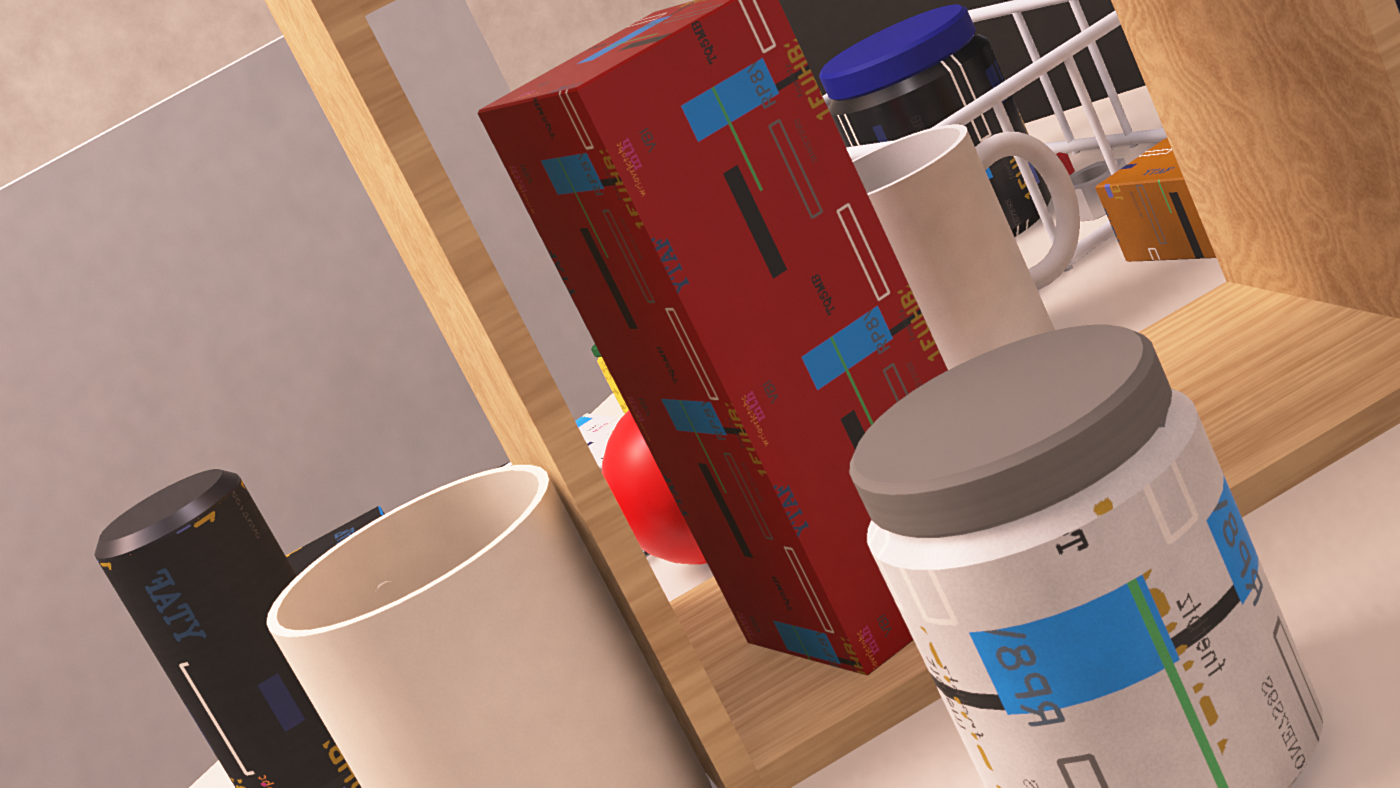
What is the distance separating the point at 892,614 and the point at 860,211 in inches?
4.80

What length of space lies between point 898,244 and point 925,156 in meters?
0.071

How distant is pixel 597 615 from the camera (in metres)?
0.575

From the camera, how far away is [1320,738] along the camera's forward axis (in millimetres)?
493

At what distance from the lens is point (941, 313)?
2.610 ft

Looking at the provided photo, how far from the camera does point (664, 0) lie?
14.110 ft

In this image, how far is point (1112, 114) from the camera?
113.0cm

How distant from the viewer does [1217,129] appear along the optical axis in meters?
0.721

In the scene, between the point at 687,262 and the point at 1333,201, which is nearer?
the point at 687,262

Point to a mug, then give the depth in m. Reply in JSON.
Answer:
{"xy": [479, 650], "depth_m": 0.547}

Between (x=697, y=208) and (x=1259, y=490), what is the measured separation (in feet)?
0.637

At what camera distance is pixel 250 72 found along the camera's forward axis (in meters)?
1.213

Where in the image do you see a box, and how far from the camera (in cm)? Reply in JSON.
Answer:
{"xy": [732, 301], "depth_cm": 58.2}

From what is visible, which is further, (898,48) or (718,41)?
(898,48)

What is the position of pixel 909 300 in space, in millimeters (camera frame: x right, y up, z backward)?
(63, 28, -612)

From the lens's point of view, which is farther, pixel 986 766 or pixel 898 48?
pixel 898 48

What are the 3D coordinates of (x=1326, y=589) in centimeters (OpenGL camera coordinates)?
(17.2, -5.4, -55.6)

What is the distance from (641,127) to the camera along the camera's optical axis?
566 mm

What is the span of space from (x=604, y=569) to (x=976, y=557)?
0.161 m
